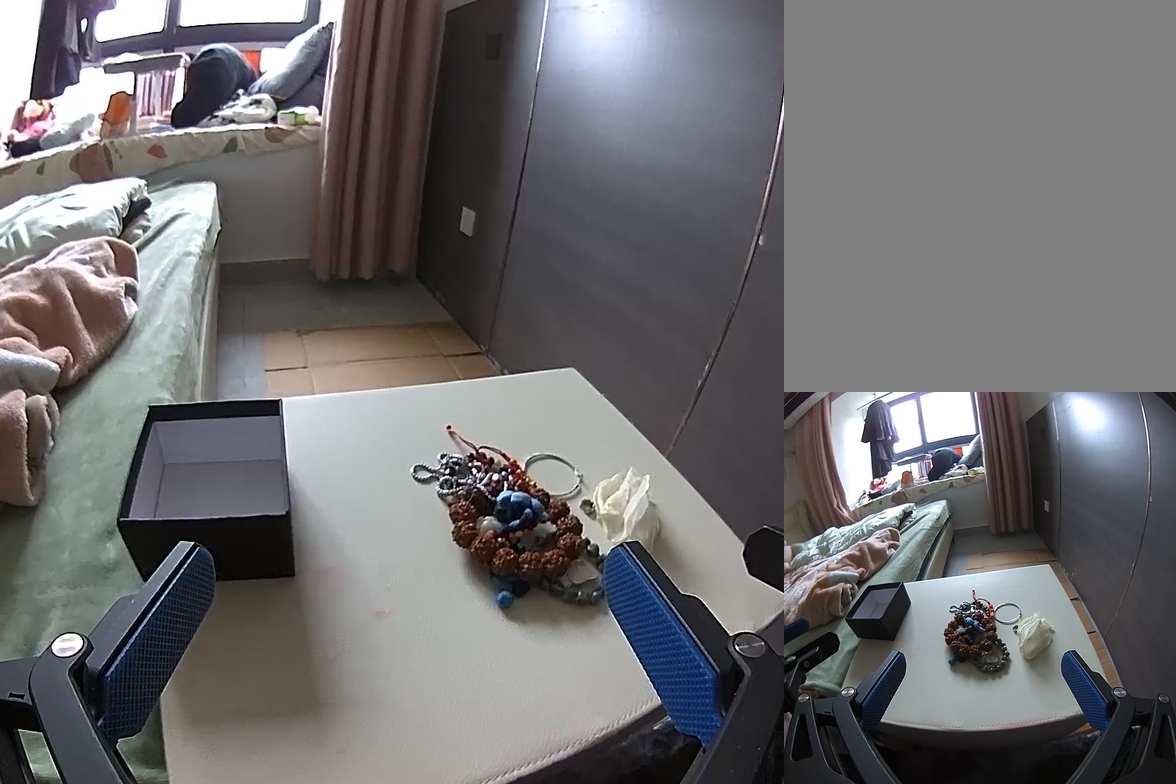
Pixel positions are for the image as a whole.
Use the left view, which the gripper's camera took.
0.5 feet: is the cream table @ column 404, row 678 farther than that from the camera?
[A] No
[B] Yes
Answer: B
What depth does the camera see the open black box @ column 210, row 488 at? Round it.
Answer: 1 foot
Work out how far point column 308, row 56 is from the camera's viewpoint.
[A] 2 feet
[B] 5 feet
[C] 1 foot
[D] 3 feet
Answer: B
